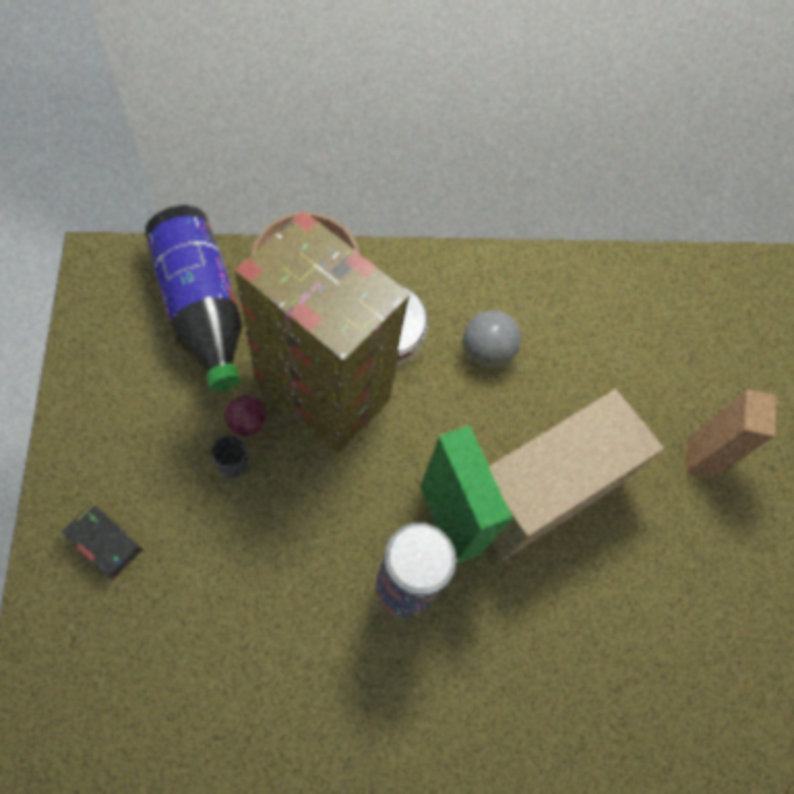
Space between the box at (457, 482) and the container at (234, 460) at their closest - 16.4 centimetres
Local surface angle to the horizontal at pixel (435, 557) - 0°
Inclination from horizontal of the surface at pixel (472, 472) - 0°
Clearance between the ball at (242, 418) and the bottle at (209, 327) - 1.2 centimetres
